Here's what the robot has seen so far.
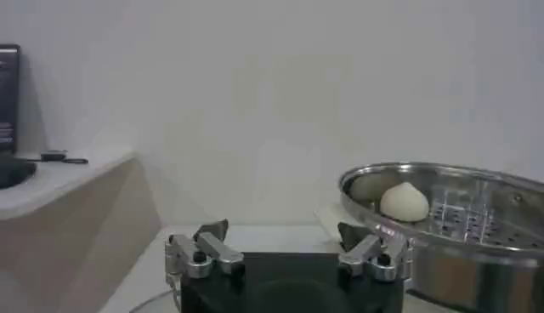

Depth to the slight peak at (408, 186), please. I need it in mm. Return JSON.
{"value_mm": 459}
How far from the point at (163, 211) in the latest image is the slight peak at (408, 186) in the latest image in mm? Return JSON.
{"value_mm": 599}
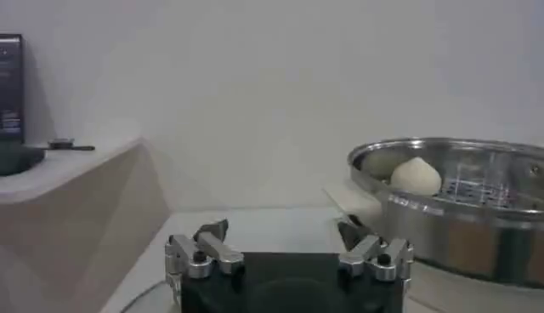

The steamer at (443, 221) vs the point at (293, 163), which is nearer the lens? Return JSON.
{"value": "steamer at (443, 221)"}
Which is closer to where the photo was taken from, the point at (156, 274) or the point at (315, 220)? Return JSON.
{"value": "point at (156, 274)"}
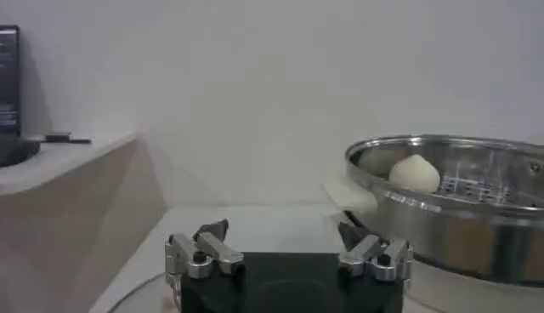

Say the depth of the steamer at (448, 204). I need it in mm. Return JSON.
{"value_mm": 250}
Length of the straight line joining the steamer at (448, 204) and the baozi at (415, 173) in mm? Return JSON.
{"value_mm": 188}
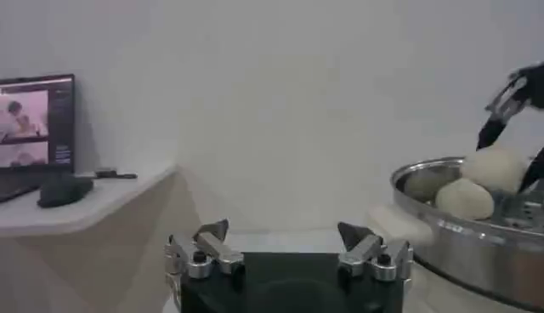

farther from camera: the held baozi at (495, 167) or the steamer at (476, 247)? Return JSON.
{"value": "held baozi"}
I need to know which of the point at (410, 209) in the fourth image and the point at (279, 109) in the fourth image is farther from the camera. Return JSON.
{"value": "point at (279, 109) in the fourth image"}
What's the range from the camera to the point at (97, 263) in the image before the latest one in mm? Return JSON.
{"value_mm": 818}
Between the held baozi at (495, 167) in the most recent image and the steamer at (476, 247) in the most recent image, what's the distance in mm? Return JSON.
{"value_mm": 114}
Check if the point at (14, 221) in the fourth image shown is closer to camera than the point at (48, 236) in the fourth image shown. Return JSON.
{"value": true}
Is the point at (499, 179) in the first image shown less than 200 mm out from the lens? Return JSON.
{"value": false}
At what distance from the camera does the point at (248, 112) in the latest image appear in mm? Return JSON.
{"value_mm": 702}
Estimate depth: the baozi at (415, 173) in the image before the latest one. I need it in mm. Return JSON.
{"value_mm": 427}
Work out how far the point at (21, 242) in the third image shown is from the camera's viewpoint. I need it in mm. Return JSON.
{"value_mm": 810}
